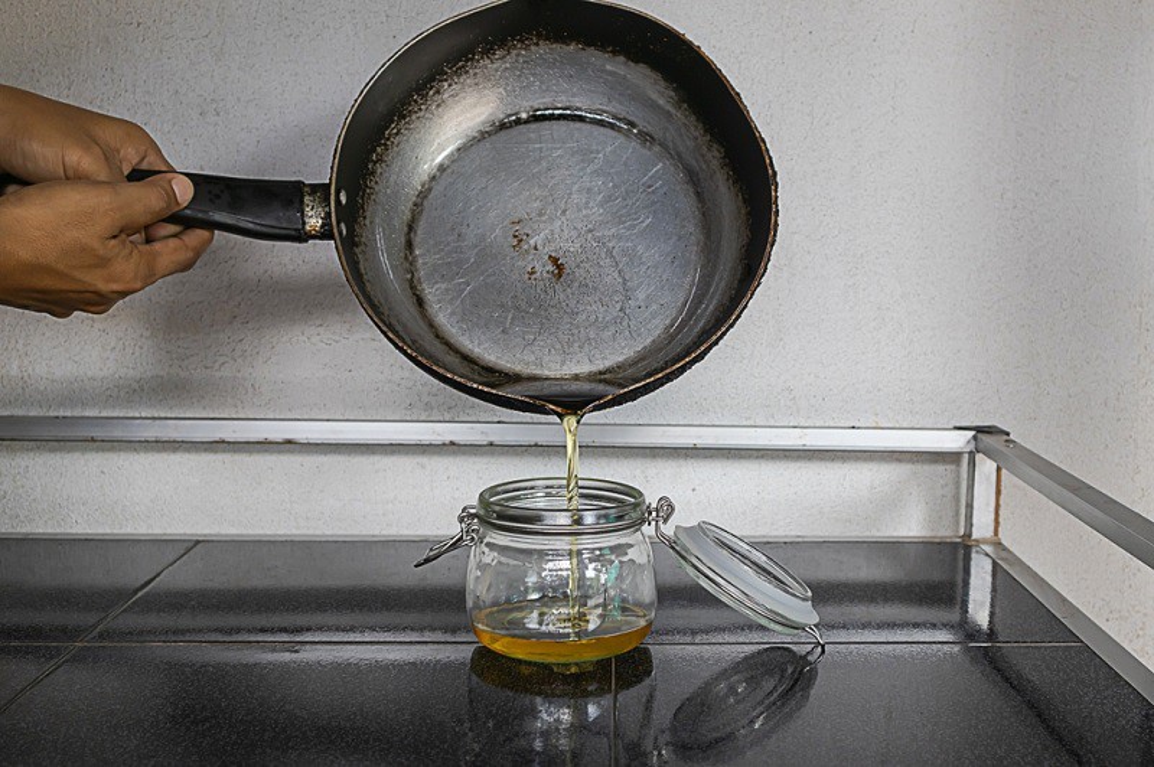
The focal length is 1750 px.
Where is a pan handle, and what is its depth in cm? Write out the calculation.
Location: (254, 206)
Opposite edges: (129, 179), (331, 218)
Size in the image = √((331 − 129)² + (218 − 179)²) = 206 px
Real size ≈ 11.2 cm
Depth = focal length × real size / size in the image = 1750 × 11.2 / 206 = 95.1 cm
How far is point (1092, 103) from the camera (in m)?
1.148
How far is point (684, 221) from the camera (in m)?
0.996
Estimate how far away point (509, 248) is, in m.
1.005
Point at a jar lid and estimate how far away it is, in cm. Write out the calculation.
Location: (743, 577)
Opposite edges: (674, 531), (815, 624)
Size in the image = √((815 − 674)² + (624 − 531)²) = 169 px
Real size ≈ 9.1 cm
Depth = focal length × real size / size in the image = 1750 × 9.1 / 169 = 94.2 cm
